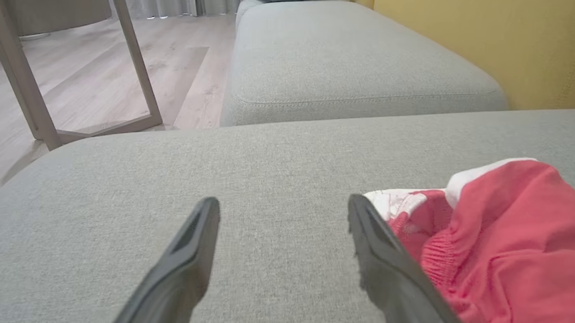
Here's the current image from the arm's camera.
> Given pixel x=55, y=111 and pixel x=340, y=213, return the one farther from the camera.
Pixel x=55, y=111.
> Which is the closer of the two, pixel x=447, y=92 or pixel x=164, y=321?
Pixel x=164, y=321.
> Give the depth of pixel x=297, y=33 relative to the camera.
89.4 cm.
